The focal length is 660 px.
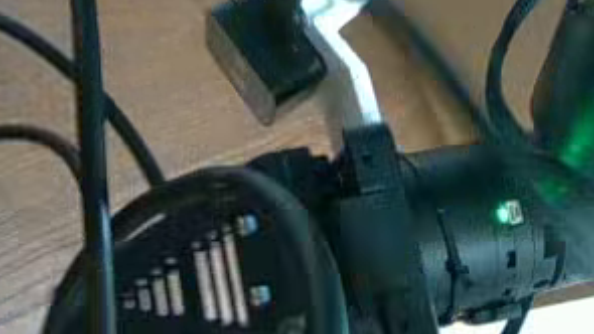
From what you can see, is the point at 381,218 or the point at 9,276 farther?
the point at 9,276

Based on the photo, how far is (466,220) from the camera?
199mm

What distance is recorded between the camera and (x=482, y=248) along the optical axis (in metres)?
0.20

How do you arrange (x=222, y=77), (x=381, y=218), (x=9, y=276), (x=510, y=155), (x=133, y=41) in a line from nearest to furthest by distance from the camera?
1. (x=381, y=218)
2. (x=510, y=155)
3. (x=9, y=276)
4. (x=133, y=41)
5. (x=222, y=77)

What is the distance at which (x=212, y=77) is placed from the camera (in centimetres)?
51.9

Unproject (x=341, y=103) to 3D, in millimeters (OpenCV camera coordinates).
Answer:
(15, -21, 213)

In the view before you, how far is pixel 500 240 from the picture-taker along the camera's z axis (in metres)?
0.20

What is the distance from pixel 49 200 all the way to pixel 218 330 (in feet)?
0.65

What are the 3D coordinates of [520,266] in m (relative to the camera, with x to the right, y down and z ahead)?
(0.070, 0.031, 0.202)

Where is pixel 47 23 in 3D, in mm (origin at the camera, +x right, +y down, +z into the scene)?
(-145, -85, 387)

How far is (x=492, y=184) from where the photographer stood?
0.669 ft

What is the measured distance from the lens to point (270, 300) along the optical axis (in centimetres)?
18.7

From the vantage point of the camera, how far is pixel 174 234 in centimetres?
19.4

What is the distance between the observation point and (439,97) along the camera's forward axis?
1.07 metres

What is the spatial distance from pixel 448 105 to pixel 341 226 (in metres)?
0.96

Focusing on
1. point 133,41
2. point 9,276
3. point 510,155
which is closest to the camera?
point 510,155

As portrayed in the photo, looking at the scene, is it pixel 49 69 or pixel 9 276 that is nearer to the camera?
pixel 9 276

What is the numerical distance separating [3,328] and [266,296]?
7.00 inches

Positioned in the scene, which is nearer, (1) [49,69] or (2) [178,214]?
(2) [178,214]

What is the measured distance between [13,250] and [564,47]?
267 millimetres

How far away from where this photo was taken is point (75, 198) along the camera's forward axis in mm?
367

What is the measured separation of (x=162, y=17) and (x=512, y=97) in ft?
2.17

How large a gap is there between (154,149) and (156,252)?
24.8cm
